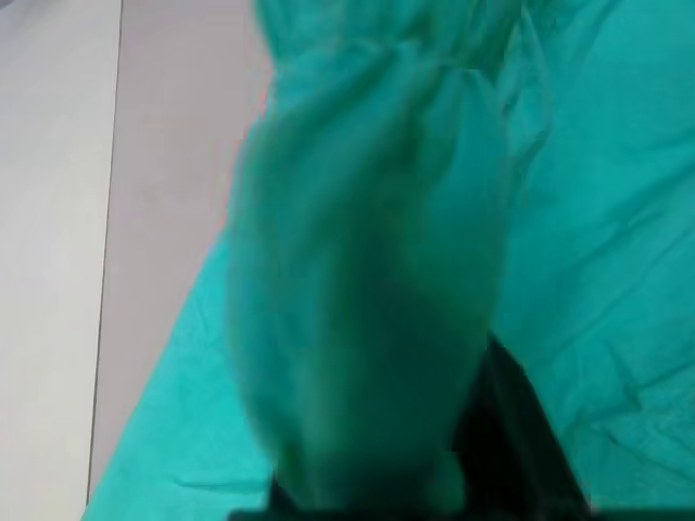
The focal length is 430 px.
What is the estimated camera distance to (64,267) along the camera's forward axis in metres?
0.29

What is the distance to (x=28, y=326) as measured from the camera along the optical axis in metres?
0.28

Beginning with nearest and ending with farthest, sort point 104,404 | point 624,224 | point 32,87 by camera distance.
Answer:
point 624,224, point 104,404, point 32,87

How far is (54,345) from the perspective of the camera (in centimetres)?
25.9

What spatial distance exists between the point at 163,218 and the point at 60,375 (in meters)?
0.11

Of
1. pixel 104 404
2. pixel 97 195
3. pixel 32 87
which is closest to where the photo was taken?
pixel 104 404

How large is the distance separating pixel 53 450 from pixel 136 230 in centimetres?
13.3

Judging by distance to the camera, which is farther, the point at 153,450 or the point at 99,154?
the point at 99,154

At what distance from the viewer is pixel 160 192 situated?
0.28m

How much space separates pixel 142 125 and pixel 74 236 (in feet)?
0.31

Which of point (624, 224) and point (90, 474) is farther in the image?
point (90, 474)

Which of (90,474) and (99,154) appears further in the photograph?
(99,154)

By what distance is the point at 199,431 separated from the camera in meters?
0.17

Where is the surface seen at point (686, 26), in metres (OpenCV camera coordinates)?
(0.116, -0.079, 0.142)

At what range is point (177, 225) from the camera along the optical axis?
0.26 m

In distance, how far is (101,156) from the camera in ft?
1.06

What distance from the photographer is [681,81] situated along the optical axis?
138 mm

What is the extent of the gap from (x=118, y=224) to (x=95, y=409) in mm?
120

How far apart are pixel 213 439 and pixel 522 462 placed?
0.434 feet

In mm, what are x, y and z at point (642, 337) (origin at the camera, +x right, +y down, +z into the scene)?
(79, 20, 110)

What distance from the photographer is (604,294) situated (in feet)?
0.39

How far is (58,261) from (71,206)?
45 mm

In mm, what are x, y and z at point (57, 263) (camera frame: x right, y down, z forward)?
(-198, 2, 292)
